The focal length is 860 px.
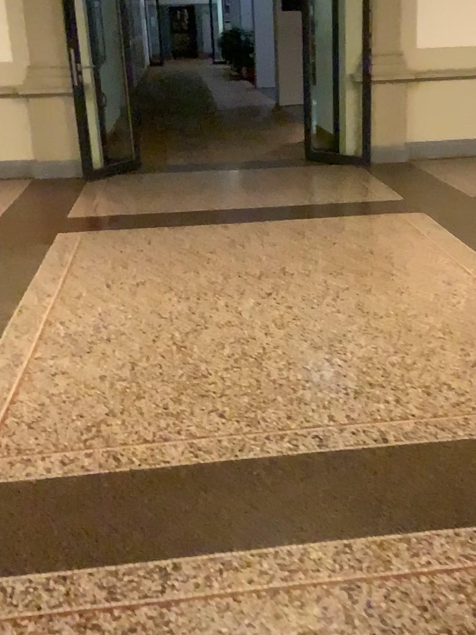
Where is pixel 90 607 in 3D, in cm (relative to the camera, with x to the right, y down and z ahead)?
(-38, 74, 222)

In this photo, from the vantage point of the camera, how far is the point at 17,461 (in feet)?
9.86

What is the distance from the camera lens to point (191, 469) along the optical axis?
290 cm

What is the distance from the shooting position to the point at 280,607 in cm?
217

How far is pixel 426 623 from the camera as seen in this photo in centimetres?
208

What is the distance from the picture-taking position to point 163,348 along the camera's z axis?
13.0 feet

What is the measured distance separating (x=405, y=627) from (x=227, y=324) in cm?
231

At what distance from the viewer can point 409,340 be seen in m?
3.89

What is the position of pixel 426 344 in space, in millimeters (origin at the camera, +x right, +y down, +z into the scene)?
(845, 122, 3828)

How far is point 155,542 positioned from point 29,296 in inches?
101

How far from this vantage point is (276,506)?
2638 millimetres

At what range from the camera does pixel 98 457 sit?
118 inches

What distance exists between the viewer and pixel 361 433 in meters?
3.06

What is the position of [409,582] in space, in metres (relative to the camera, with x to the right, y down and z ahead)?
(0.45, 0.70, 2.23)
